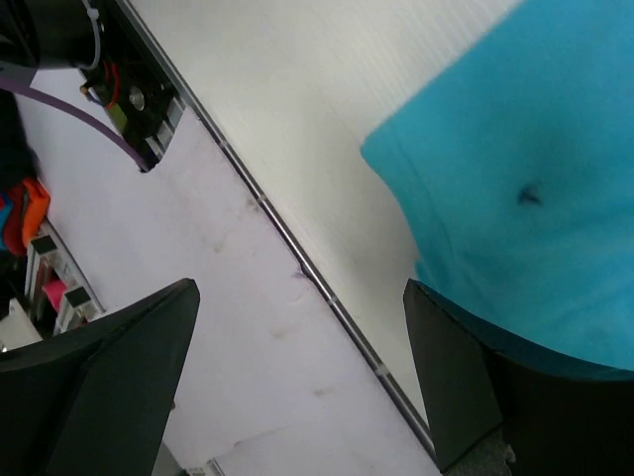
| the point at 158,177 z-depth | 37.6 centimeters |
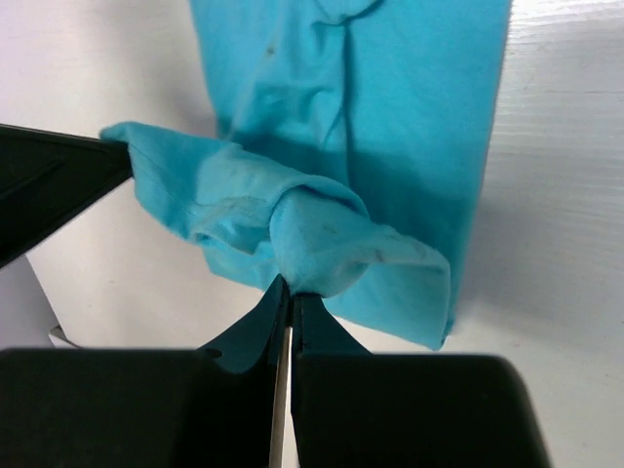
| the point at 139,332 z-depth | 50.8 centimeters |
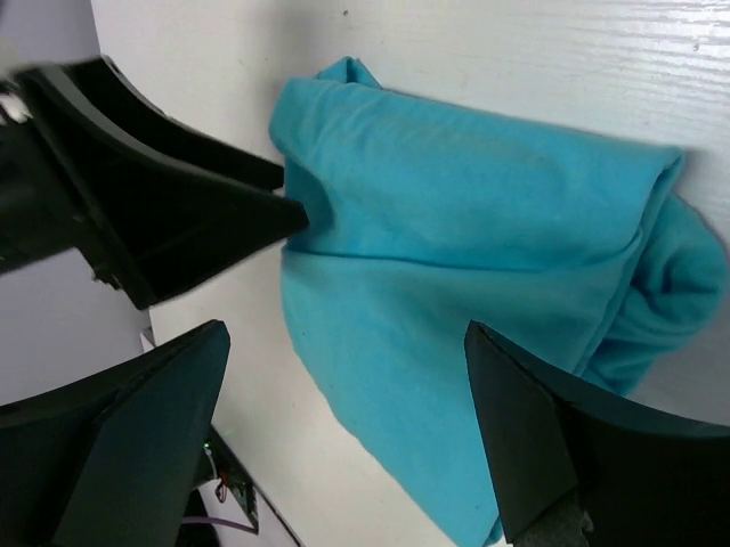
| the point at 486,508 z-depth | 21.6 centimeters |
